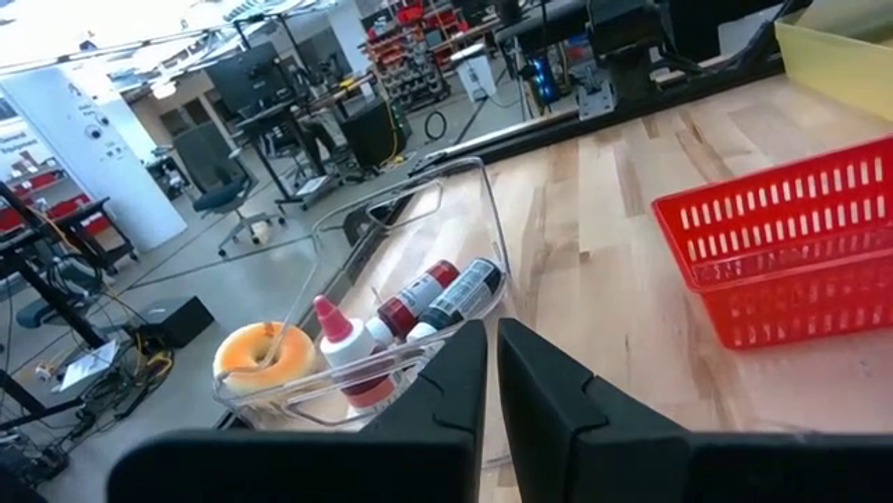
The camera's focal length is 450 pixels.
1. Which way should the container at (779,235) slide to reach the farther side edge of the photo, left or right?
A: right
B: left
B
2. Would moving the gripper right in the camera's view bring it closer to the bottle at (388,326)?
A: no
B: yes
A
